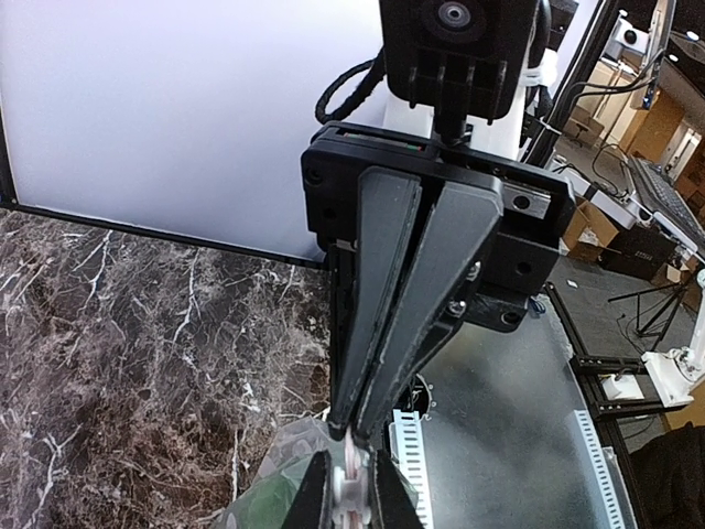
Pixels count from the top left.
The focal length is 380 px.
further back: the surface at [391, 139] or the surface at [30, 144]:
the surface at [30, 144]
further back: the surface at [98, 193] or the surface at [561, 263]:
the surface at [561, 263]
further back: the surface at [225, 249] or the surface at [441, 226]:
the surface at [225, 249]
